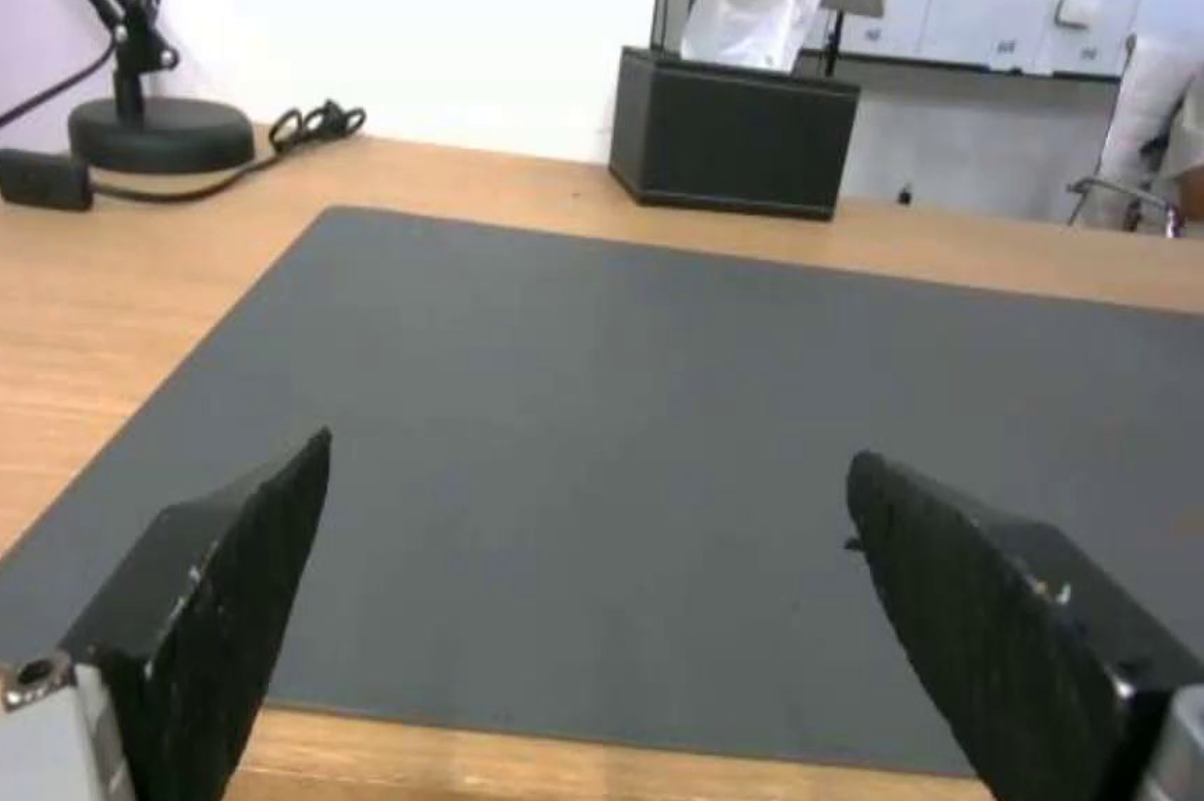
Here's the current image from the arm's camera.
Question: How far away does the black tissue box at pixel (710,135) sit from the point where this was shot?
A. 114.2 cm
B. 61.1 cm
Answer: B

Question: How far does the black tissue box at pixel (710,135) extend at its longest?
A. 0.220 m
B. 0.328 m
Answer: A

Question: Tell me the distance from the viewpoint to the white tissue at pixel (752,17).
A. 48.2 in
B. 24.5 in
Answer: B

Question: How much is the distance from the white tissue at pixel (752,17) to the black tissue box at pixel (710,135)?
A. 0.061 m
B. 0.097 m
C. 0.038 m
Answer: B

